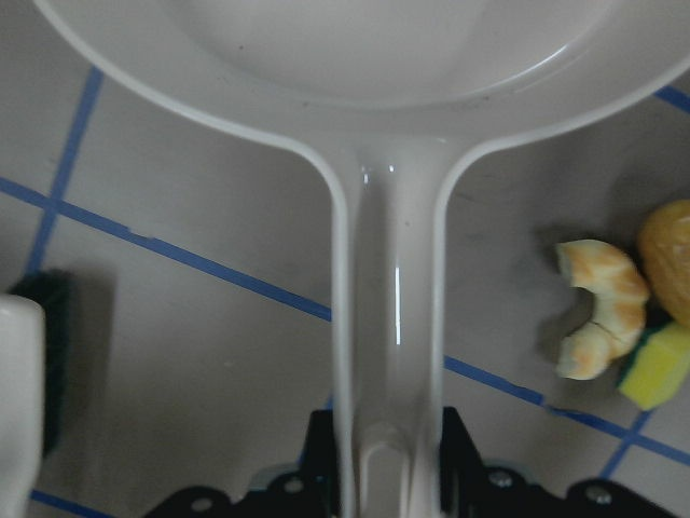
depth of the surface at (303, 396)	38.9 centimeters.
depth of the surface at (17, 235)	35.1 centimeters.
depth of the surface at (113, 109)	33.2 centimeters.
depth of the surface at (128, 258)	35.8 centimeters.
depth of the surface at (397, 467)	13.8 centimeters.
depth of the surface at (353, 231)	13.9 centimeters.
